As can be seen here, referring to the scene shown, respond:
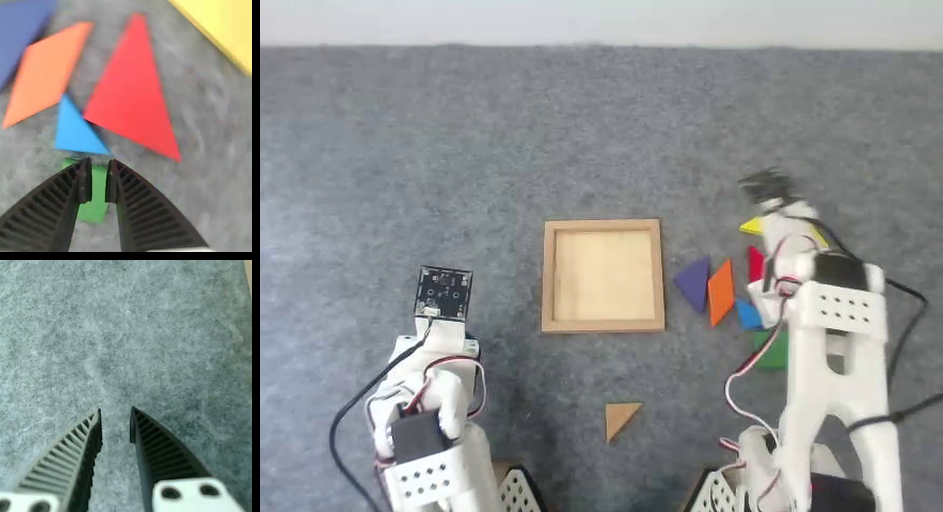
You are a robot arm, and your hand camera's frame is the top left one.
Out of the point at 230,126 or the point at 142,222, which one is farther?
the point at 230,126

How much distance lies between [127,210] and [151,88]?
9.6cm

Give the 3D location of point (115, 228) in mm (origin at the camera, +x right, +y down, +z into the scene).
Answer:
(-8, 70, 195)

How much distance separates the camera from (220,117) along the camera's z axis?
19.2 centimetres

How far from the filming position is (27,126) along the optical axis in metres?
0.168

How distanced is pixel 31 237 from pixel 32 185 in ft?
0.334

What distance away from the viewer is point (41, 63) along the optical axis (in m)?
0.159

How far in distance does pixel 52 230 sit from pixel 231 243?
0.174 metres

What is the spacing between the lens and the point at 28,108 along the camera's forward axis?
0.164 m

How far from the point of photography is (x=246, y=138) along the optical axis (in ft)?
0.654

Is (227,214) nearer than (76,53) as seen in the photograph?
No

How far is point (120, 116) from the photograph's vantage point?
176 mm

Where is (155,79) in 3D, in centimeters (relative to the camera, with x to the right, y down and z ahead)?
(1.8, -2.9, 17.6)

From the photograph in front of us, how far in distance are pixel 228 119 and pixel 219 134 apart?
0.46 inches

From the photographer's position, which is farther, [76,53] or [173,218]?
[76,53]

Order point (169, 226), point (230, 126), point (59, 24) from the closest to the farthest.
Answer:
point (169, 226) → point (59, 24) → point (230, 126)

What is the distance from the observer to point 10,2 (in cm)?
15.0

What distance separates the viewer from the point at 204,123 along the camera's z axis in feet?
0.625

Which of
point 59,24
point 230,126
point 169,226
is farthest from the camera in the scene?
point 230,126

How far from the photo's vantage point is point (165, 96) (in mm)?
181

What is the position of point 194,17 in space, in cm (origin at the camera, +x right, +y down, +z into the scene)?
(4.1, -6.4, 17.1)

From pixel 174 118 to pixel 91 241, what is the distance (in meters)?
0.101

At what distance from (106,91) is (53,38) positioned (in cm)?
4.3
